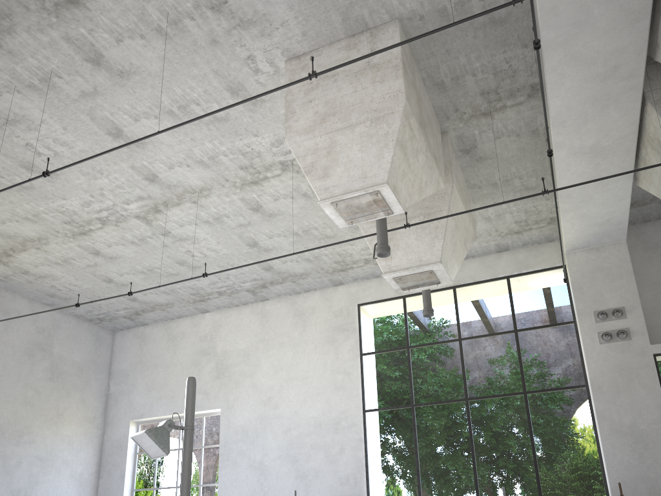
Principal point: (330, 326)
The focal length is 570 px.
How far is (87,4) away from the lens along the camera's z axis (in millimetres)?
8167

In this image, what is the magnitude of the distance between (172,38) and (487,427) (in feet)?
71.9

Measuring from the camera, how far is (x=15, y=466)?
16588 millimetres

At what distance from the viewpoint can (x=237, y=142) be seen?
1114 centimetres

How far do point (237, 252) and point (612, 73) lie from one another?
981cm

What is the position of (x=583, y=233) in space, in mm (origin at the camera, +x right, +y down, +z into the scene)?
(6014, -2222, 13492)

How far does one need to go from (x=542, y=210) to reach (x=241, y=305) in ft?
32.6

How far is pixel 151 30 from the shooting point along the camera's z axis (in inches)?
339

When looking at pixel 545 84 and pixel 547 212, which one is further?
pixel 547 212

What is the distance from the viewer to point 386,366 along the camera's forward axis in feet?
101

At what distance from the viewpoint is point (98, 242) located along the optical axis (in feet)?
48.4

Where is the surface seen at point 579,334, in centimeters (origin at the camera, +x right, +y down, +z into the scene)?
(627, 18, 1428)

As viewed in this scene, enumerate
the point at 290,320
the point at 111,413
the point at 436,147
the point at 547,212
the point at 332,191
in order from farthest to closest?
the point at 111,413
the point at 290,320
the point at 547,212
the point at 436,147
the point at 332,191

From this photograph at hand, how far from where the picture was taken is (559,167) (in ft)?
36.0

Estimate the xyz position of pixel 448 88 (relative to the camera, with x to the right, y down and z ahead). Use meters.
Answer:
(2.08, -4.17, 9.95)

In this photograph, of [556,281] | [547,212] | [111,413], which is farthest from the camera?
[556,281]

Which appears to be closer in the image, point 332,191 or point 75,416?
point 332,191

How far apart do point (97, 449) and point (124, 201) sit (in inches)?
402

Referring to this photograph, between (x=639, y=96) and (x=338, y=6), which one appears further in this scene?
(x=639, y=96)

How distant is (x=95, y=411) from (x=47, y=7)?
14326 millimetres

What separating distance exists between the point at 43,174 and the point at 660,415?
42.4 ft

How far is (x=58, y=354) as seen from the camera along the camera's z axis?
18.6 meters

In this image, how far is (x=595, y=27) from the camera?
789 centimetres
